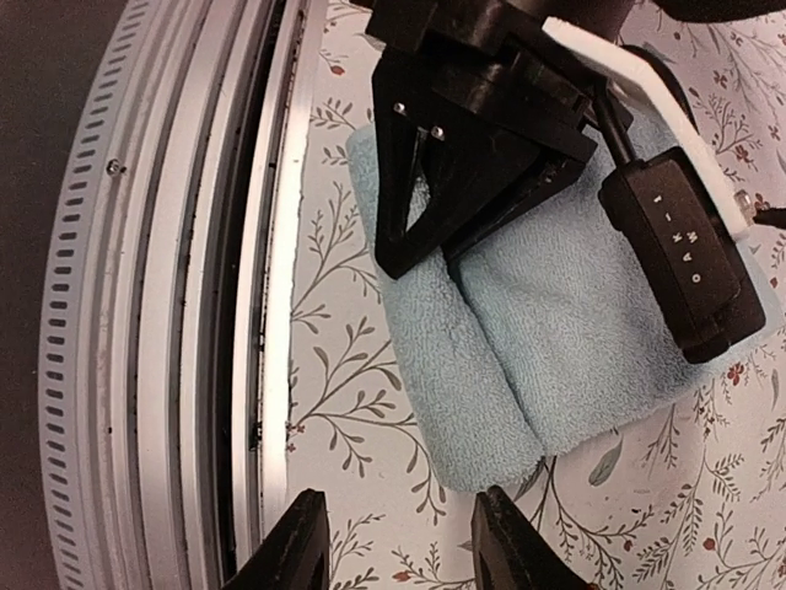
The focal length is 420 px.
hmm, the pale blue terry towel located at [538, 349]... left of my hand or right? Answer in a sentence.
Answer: From the hand's current position, the pale blue terry towel is to the right.
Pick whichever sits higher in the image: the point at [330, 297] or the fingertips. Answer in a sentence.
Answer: In the image, the point at [330, 297] appears higher than the fingertips.
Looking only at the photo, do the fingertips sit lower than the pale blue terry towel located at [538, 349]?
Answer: Yes.
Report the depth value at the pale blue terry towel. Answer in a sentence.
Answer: The pale blue terry towel has a depth from the camera of 16.1 cm.
